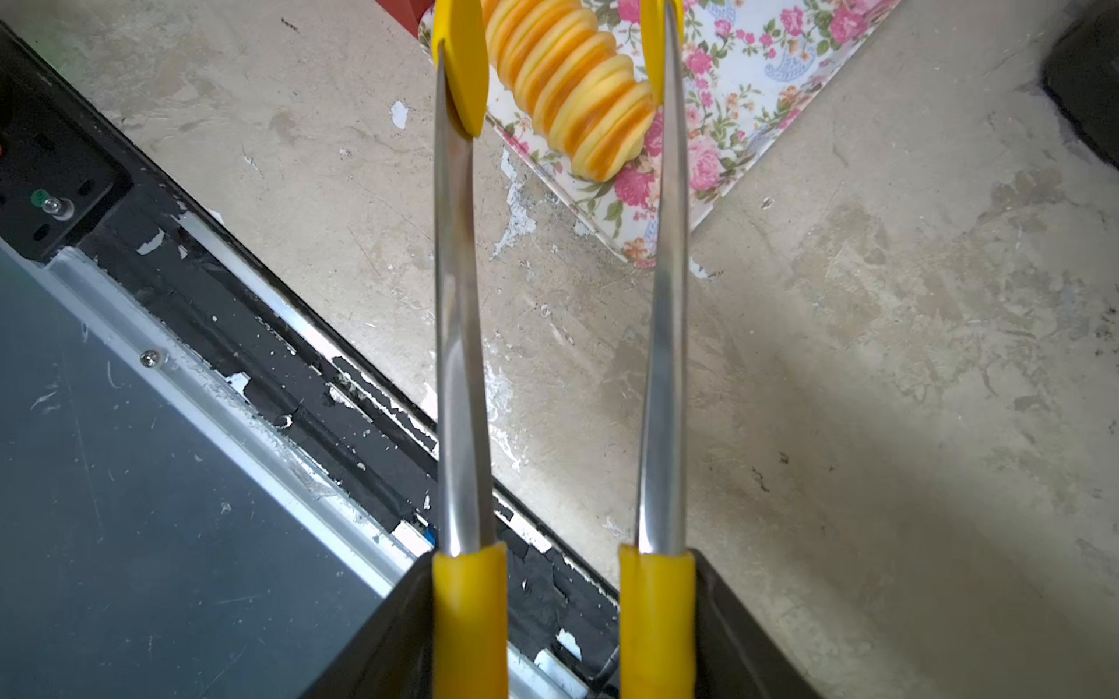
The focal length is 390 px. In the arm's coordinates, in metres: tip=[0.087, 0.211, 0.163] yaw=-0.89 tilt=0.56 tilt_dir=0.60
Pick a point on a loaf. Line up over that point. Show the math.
Loaf: at (563, 84)
Going straight down, the gripper lands at: (545, 457)
Gap right in the picture ~ 0.007 m
Gap up in the picture ~ 0.203 m
Picture right, in the arm's axes = (cos(yaw), sin(yaw)) = (cos(-0.89), sin(-0.89)) = (0.629, -0.777)
Picture up, in the arm's axes = (-sin(yaw), cos(yaw)) = (0.777, 0.629)
Move = gap right * picture right + gap up * picture up = 0.007 * (0.629, -0.777) + 0.203 * (0.777, 0.629) = (0.162, 0.122) m
Target = tip + move = (0.087, 0.211) + (0.162, 0.122) = (0.249, 0.333) m
Distance to move = sqrt(0.162**2 + 0.122**2) = 0.203 m
Lined up to begin with (within 0.02 m)? 0.203 >= 0.02, so no
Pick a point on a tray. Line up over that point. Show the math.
Tray: at (758, 89)
Going straight down, the gripper lands at: (545, 457)
Gap right in the picture ~ 0.144 m
Gap up in the picture ~ 0.236 m
Picture right, in the arm's axes = (cos(yaw), sin(yaw)) = (cos(-0.89), sin(-0.89)) = (0.629, -0.777)
Picture up, in the arm's axes = (-sin(yaw), cos(yaw)) = (0.777, 0.629)
Move = gap right * picture right + gap up * picture up = 0.144 * (0.629, -0.777) + 0.236 * (0.777, 0.629) = (0.274, 0.037) m
Target = tip + move = (0.087, 0.211) + (0.274, 0.037) = (0.361, 0.248) m
Distance to move = sqrt(0.274**2 + 0.037**2) = 0.276 m
Lined up to begin with (within 0.02 m)? 0.276 >= 0.02, so no
